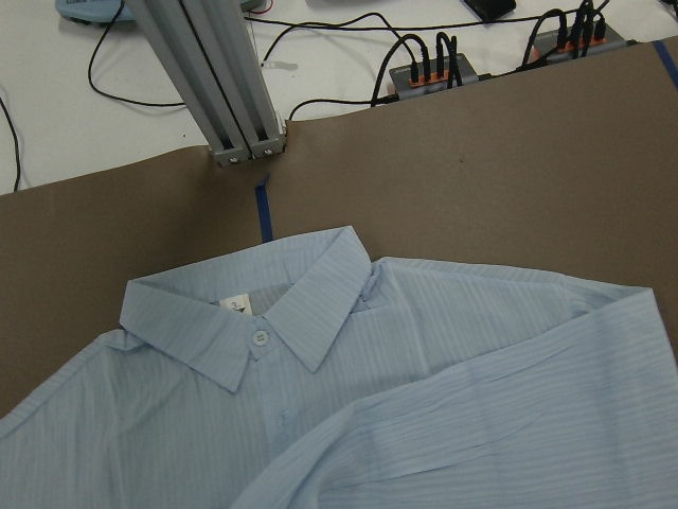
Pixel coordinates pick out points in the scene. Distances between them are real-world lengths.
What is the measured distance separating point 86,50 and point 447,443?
682 mm

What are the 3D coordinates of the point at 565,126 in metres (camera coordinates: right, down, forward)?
(0.206, -0.116, 0.448)

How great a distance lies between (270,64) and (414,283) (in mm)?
388

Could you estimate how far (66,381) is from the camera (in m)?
0.41

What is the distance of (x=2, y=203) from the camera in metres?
0.47

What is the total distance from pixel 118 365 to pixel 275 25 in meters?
0.48

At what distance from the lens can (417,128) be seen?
0.46 meters

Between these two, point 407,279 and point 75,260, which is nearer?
point 407,279

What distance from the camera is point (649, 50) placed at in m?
0.47

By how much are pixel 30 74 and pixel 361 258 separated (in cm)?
57.1

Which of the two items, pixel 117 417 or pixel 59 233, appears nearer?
pixel 117 417

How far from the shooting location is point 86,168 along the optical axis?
60.9 cm

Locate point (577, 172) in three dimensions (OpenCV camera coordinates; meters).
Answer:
(0.209, -0.071, 0.432)

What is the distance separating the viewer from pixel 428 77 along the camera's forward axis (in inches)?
22.29

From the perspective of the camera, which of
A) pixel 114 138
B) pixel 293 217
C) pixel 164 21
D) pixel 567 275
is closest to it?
pixel 164 21

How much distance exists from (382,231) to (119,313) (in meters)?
0.24

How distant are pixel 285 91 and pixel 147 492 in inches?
18.43

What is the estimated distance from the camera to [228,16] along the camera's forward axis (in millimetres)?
317

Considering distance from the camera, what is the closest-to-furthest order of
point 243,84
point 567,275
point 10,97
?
point 243,84 < point 567,275 < point 10,97

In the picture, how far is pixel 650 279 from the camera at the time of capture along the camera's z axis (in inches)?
15.49

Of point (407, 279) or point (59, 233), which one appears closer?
point (407, 279)

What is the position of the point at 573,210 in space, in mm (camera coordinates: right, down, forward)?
(200, -36, 420)

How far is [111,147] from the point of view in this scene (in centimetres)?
61.7
